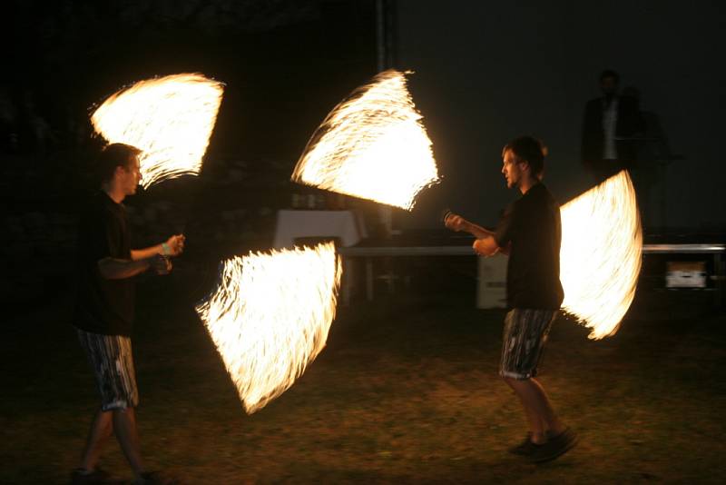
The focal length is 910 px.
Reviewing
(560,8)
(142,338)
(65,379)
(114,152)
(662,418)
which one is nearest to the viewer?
(114,152)

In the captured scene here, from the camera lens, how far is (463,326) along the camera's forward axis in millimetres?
9180

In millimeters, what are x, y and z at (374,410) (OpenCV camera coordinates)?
(77, 1141, 6223)

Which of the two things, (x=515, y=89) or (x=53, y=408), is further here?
(x=515, y=89)

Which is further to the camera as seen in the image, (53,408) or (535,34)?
(535,34)

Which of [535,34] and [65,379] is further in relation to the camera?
[535,34]

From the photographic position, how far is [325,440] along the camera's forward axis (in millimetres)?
5566

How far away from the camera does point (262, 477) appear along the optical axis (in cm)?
491

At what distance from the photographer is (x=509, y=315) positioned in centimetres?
487

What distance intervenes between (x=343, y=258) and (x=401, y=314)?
0.95 metres

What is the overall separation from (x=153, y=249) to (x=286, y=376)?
2579 millimetres

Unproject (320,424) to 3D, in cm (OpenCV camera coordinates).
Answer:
(-27, 118, 591)

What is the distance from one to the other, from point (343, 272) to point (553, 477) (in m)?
5.84

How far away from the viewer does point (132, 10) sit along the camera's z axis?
2436 cm

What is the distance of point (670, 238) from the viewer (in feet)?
32.4

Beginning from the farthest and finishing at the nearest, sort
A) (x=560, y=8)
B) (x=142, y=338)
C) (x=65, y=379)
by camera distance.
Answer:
(x=560, y=8), (x=142, y=338), (x=65, y=379)

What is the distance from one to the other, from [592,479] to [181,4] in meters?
22.2

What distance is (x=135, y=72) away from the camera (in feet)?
71.8

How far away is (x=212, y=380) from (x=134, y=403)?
2.72 meters

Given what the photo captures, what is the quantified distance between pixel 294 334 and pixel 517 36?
5.85m

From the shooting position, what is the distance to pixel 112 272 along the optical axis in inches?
168

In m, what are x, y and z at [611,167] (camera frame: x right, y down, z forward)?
(2.78, -0.84, 10.23)

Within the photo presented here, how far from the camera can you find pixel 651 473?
481cm
